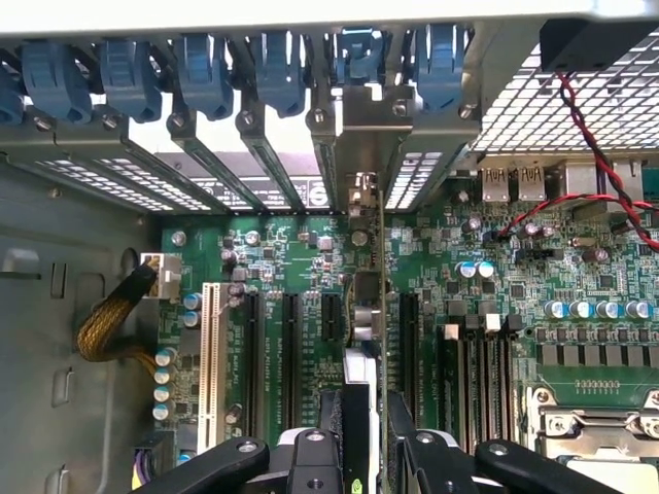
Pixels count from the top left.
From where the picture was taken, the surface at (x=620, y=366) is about 20.5 cm away.
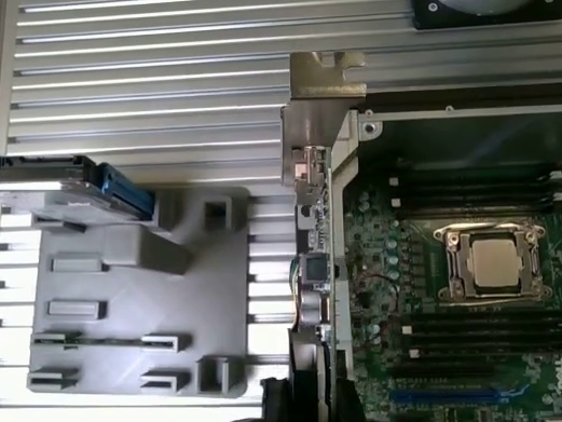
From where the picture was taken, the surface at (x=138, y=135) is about 46.6 cm away.
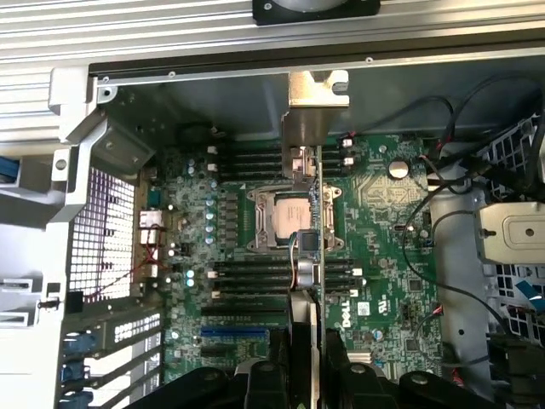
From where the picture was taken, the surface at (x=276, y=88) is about 25.8 cm away.
